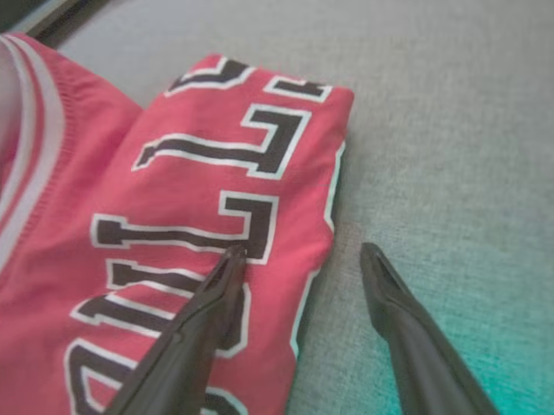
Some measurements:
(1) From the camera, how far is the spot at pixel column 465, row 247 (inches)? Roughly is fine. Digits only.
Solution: 3
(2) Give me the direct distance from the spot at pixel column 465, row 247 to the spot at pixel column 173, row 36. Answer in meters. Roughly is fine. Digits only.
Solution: 0.29
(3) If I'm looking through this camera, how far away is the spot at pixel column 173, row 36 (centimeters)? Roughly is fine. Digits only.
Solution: 27
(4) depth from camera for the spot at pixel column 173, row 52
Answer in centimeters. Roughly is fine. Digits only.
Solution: 25
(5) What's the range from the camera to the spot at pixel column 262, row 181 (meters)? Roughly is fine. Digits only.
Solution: 0.10
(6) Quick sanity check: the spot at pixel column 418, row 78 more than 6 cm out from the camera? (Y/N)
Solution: Y
